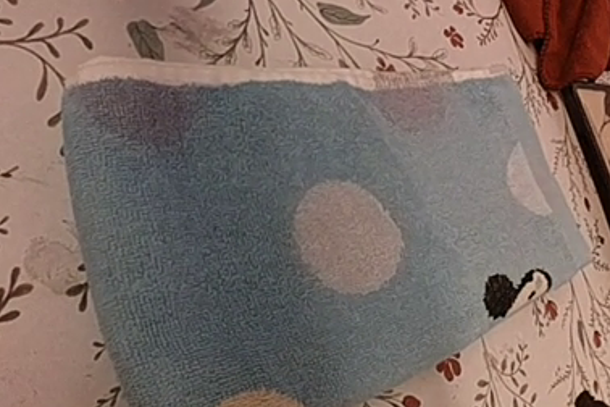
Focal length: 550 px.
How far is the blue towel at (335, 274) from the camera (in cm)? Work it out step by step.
Real span ≈ 12.4 cm
Opposite edges: (246, 70), (385, 388)
Apparent span = √((385 − 246)² + (388 − 70)²) = 347 px
Depth = focal length × real span ÷ apparent span = 550 × 12.4 ÷ 347 = 19.7 cm
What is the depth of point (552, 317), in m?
0.28
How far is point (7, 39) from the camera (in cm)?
16.4
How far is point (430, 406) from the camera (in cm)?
21.0
